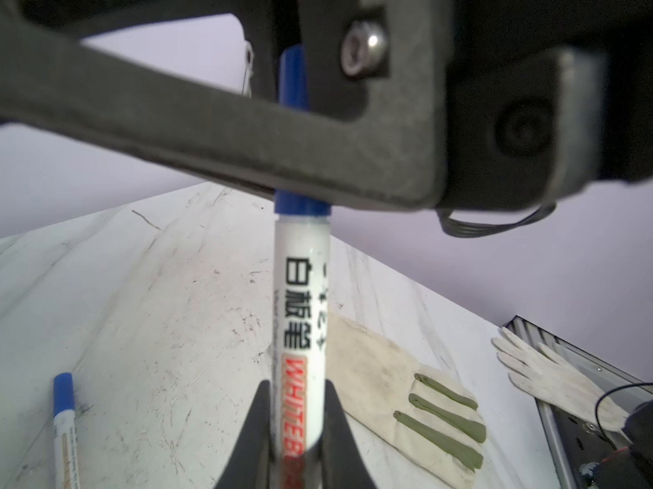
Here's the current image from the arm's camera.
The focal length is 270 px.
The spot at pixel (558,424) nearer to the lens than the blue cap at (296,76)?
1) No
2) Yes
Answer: 1)
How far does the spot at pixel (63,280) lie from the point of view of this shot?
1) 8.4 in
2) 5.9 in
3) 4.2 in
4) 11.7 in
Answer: 4)
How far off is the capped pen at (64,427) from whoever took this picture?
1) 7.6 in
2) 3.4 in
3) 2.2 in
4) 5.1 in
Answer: 1)
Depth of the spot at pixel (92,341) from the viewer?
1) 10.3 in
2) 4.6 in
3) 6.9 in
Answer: 1)
